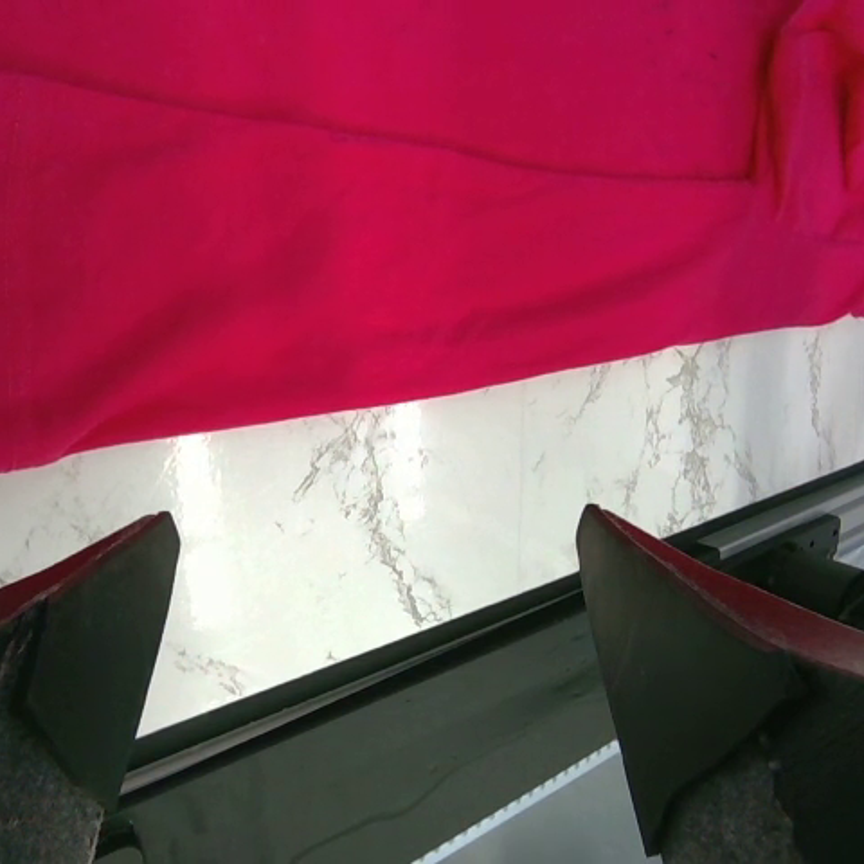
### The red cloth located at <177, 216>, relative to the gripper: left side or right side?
The red cloth located at <177, 216>? left.

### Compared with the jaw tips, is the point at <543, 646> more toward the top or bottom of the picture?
The point at <543, 646> is closer to the bottom edge than the jaw tips.

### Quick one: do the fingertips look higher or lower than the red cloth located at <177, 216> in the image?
The fingertips are lower in the image.

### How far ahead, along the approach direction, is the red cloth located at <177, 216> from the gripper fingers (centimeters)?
14.9 centimeters in the pointing direction.

